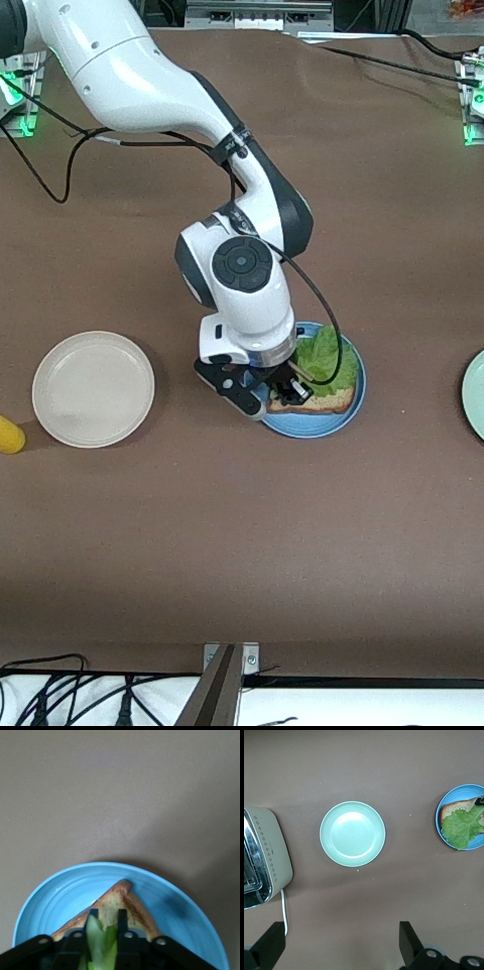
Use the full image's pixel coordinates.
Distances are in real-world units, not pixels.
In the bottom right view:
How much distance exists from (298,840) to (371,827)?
0.23 m

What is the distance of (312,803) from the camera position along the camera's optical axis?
1.940 ft

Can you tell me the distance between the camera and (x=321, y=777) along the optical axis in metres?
0.58

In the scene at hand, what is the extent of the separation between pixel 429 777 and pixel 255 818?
0.51 metres

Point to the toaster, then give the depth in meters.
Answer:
(268, 850), 0.462 meters

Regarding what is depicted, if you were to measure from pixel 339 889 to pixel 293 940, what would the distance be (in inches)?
9.53

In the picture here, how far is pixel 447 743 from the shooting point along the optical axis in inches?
23.37

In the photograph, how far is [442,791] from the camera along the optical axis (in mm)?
611

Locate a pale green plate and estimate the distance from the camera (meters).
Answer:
[352, 833], 0.601 meters

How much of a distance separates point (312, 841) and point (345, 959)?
1.389 ft

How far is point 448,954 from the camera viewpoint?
26.94 inches

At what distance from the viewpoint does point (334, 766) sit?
1.907 ft

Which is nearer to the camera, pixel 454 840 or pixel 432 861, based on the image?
pixel 454 840

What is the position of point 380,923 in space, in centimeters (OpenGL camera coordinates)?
(5.6, -24.8, -65.5)

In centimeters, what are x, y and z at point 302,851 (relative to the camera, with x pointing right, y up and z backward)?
(-19.7, -0.4, -60.8)

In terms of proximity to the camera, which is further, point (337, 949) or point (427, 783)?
point (337, 949)

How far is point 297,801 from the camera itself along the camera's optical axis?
58.8 cm

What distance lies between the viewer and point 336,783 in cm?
58.8

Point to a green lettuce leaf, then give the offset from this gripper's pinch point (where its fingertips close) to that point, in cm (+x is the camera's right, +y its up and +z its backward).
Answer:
[463,827], offset (31.0, 13.0, -42.0)
